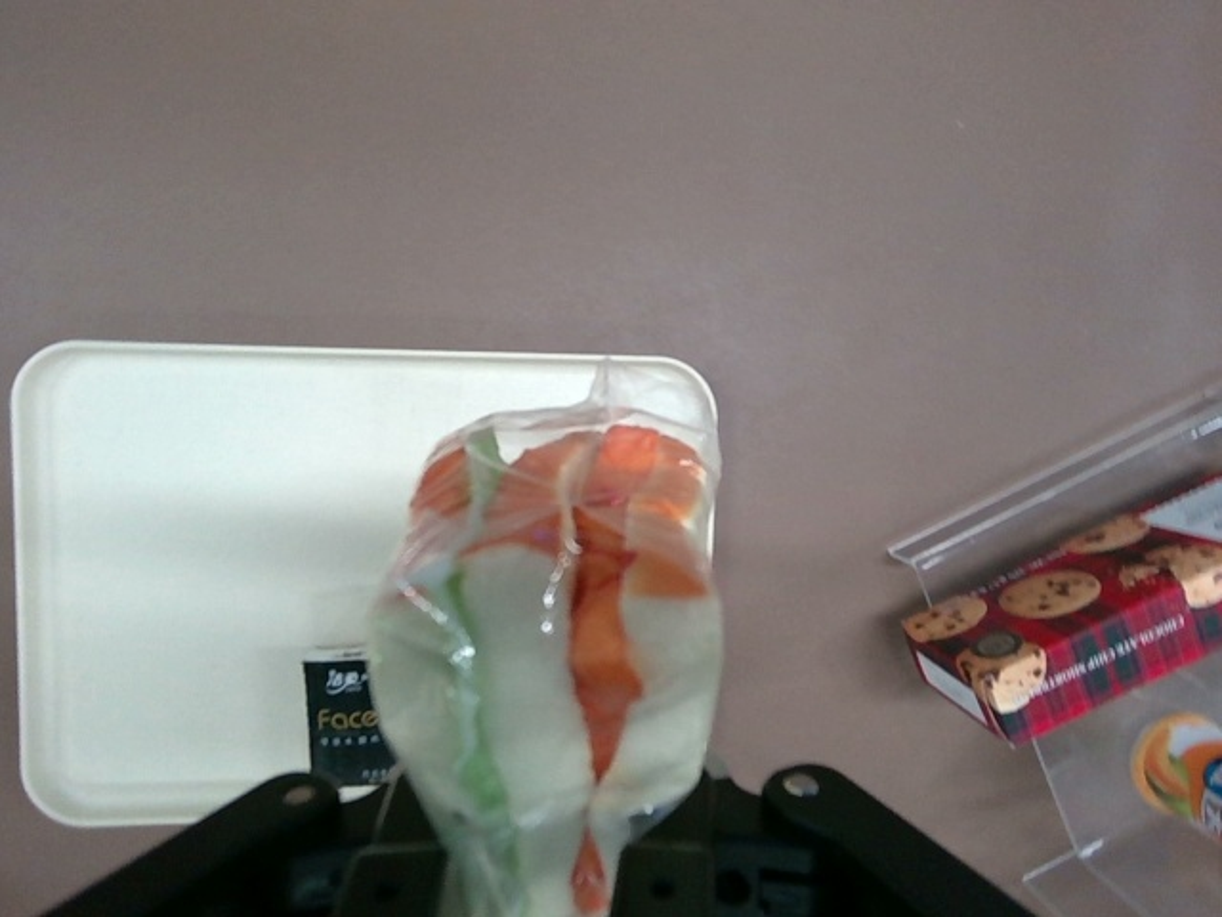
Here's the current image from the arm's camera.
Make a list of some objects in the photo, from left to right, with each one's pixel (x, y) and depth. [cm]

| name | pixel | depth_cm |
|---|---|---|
| white tray | [191, 522] | 41.4 |
| black packet | [348, 747] | 39.9 |
| clear plastic container | [1127, 856] | 47.3 |
| red cookie box | [1135, 598] | 34.9 |

